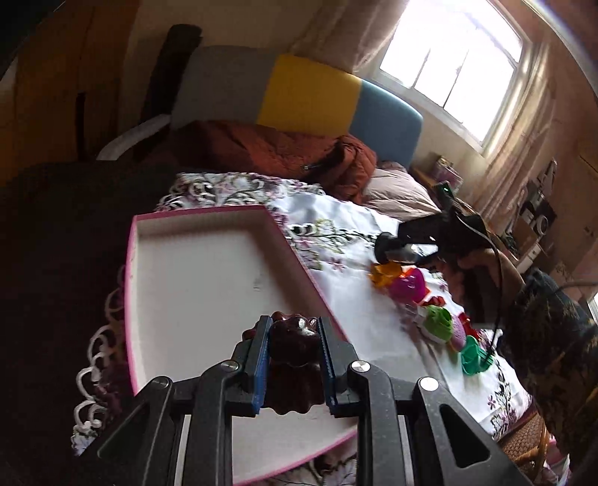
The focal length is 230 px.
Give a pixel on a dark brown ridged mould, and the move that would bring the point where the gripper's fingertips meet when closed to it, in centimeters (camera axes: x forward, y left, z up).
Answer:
[295, 348], offset (-3.0, -0.1, -0.5)

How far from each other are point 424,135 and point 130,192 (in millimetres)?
1532

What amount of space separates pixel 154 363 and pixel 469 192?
1.962m

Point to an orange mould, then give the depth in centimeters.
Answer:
[387,273], 33.1 centimeters

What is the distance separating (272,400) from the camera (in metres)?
0.095

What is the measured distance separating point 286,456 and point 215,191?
378 mm

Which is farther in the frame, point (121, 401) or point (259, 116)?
point (259, 116)

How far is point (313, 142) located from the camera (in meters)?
0.731

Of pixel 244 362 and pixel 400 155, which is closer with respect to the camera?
pixel 244 362

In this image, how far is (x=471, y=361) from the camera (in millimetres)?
258

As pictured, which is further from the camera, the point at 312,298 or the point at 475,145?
the point at 475,145

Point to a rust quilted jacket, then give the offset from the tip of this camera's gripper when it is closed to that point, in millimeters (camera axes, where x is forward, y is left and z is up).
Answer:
(284, 153), offset (547, 30, 377)

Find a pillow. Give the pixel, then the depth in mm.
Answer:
(400, 187), 721 mm

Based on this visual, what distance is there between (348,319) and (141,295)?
0.789 feet

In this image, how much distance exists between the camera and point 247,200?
1.232 ft

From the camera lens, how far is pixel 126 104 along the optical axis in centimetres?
81.9

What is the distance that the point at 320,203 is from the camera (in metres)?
0.449

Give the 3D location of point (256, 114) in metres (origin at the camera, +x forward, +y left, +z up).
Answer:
(0.778, 0.148, 0.589)

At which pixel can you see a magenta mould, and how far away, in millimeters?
[409, 286], 315 millimeters

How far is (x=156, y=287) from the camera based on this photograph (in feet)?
0.708

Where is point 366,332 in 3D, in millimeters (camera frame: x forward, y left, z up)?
(263, -89, -88)

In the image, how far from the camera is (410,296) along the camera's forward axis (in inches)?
12.42
